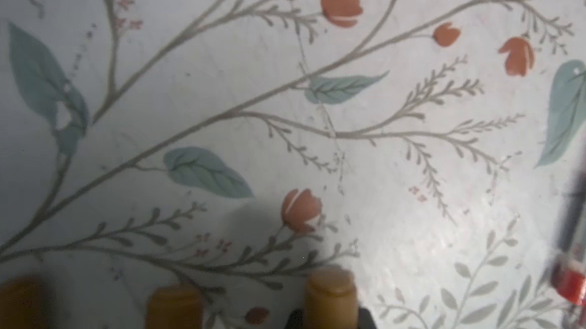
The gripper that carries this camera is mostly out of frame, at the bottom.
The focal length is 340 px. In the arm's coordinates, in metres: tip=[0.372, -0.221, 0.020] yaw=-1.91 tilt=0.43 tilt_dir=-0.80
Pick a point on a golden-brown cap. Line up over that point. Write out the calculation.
Golden-brown cap: at (330, 297)
Going straight down, the gripper lands at: (327, 326)
Offset right in the image ≈ -0.003 m
Offset up in the image ≈ 0.019 m
Image right, in the arm's axes = (cos(yaw), sin(yaw)) = (cos(-1.91), sin(-1.91)) = (-0.333, -0.943)
Image up, in the arm's axes = (-sin(yaw), cos(yaw)) = (0.943, -0.333)
Move = offset right · image right + offset up · image up = -0.003 · (-0.333, -0.943) + 0.019 · (0.943, -0.333) = (0.019, -0.003) m
New position = tip + move = (0.372, -0.221) + (0.019, -0.003) = (0.391, -0.224) m
Length of the move = √(0.019² + (-0.003)²) = 0.019 m
Lined up already (within 0.02 m)? 0.019 < 0.02, so yes
